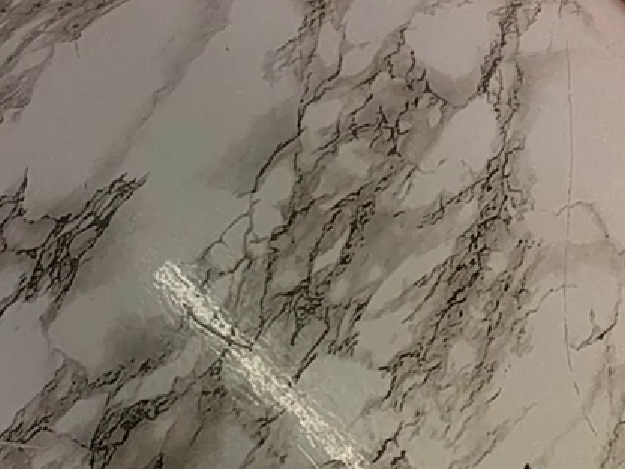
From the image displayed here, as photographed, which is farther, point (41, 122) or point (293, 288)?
point (41, 122)

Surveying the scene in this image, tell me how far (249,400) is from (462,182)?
0.413 ft

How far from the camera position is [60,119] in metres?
0.212

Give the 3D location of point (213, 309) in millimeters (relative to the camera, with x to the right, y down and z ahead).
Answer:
(-37, 28, 184)

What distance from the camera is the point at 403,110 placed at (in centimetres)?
22.4

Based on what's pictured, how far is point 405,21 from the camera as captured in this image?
0.247 m

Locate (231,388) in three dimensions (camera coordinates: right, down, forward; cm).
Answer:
(-2.9, 5.5, 17.3)

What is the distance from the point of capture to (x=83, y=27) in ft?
0.773

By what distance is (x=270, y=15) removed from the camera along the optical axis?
243 millimetres

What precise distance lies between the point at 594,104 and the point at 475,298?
137 mm

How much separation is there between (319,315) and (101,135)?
125mm

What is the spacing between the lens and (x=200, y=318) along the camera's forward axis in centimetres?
18.2

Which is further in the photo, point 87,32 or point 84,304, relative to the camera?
point 87,32

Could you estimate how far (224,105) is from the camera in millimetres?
219

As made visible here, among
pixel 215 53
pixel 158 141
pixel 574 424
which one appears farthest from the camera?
pixel 215 53

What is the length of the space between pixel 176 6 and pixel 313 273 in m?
0.162

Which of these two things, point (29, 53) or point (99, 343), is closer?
point (99, 343)

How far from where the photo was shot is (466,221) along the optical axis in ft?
0.671

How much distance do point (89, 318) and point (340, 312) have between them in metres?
0.096

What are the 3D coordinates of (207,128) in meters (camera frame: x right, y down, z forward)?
(-0.045, -0.046, 0.214)

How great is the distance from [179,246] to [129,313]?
0.107 ft

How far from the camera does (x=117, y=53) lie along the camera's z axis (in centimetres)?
22.9

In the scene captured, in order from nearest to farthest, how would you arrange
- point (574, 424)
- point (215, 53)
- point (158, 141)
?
point (574, 424), point (158, 141), point (215, 53)
